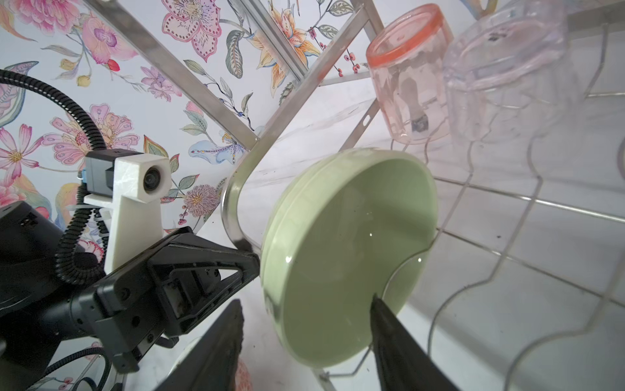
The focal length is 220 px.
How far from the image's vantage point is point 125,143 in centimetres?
50.8

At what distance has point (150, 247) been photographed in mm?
188

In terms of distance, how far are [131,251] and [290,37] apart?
589 mm

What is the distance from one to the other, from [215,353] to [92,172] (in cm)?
16.3

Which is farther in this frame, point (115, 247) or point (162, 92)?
point (162, 92)

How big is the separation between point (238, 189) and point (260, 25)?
55.4cm

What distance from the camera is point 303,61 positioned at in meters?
0.624

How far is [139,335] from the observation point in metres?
0.158

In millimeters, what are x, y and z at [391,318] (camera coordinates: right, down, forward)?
(31, 44, 77)

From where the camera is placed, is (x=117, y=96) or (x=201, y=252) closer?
(x=201, y=252)

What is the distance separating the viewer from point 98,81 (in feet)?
1.513

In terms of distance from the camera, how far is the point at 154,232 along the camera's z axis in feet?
0.627

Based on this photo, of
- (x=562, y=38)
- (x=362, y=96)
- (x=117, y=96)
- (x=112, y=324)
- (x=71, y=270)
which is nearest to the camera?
(x=562, y=38)

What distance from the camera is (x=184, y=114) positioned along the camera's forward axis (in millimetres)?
552

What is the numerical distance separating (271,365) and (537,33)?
31.3cm

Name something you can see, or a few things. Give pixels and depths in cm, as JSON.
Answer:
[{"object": "pink cup", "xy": [409, 67], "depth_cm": 16.2}]

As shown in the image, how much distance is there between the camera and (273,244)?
0.098 metres

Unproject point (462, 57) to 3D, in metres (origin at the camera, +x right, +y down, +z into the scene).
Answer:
(0.091, -0.069, 0.126)
